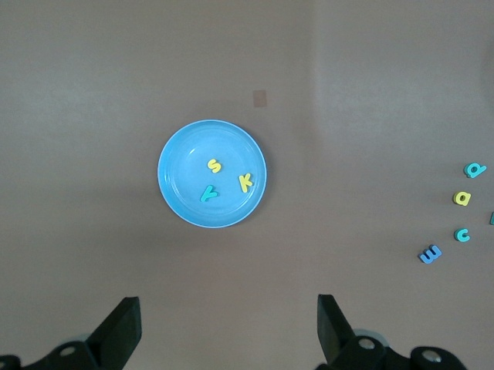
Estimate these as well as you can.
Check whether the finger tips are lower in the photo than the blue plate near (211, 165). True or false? True.
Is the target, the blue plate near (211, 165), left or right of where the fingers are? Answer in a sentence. Measured against the claw, the blue plate near (211, 165) lies left.
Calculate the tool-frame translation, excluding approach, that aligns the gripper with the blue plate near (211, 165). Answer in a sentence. In the end effector's frame, pointing the fingers straight at the blue plate near (211, 165) calls for a shift of 2.4 inches to the left and 2.8 inches up.
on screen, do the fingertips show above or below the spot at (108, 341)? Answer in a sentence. The fingertips appear above the spot at (108, 341) in the frame.
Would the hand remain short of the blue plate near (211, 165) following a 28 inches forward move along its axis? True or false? false
